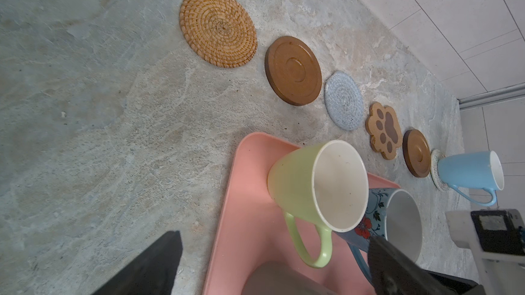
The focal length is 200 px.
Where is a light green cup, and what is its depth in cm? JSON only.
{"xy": [334, 174], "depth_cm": 25.0}
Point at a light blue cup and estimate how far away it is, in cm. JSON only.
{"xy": [467, 170], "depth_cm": 50.9}
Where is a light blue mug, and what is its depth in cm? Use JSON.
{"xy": [401, 222], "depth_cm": 27.4}
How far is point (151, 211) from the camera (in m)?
0.204
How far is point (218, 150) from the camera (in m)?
0.251
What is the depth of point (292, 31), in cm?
36.1
